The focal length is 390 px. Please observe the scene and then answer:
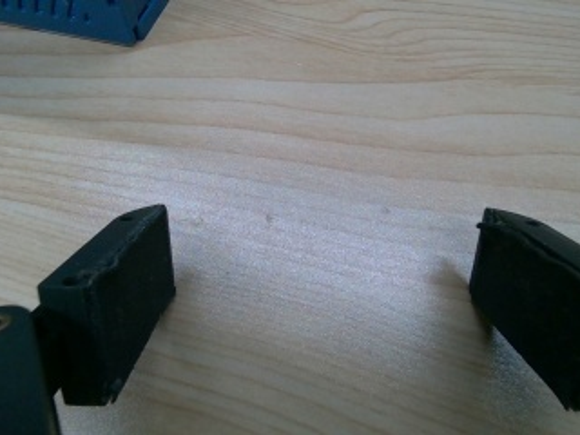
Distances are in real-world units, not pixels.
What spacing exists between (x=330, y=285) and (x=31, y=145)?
0.334 feet

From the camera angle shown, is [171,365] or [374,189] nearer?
[171,365]

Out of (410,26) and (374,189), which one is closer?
(374,189)

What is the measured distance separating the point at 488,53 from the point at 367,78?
0.157 feet

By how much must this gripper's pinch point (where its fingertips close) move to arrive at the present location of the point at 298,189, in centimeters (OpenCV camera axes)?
(-0.6, -1.7, 0.4)

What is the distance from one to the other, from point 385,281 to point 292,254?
2.5cm

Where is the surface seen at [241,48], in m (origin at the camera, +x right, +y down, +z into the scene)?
(-0.017, -0.062, 0.143)

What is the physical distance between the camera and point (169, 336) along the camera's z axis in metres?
0.10

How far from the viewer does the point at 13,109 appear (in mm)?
129

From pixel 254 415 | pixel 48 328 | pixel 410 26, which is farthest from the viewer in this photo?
pixel 410 26

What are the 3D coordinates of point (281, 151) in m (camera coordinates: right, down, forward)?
(-0.002, -0.020, 0.122)

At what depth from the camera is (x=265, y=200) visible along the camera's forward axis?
0.375ft

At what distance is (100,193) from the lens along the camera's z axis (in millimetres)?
114

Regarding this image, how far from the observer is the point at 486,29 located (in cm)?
14.9

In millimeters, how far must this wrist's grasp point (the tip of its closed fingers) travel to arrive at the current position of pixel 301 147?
32

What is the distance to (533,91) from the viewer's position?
0.444ft

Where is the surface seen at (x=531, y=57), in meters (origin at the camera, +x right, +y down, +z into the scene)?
(0.088, -0.059, 0.143)

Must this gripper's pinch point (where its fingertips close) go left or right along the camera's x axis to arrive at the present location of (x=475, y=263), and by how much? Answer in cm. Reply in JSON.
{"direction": "right", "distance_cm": 3.5}

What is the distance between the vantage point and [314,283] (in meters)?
0.10

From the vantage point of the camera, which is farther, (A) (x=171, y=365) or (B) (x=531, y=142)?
(B) (x=531, y=142)

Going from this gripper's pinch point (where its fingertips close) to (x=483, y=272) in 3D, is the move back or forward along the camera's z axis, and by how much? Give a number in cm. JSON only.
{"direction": "back", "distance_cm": 2.8}

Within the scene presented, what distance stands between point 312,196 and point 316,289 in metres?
0.03

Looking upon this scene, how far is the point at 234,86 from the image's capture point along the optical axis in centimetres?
13.4

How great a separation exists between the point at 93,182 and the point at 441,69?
12.2 centimetres

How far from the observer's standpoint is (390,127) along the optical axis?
0.13 m

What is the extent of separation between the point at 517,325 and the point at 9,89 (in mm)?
164

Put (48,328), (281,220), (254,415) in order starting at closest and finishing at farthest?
(48,328)
(254,415)
(281,220)
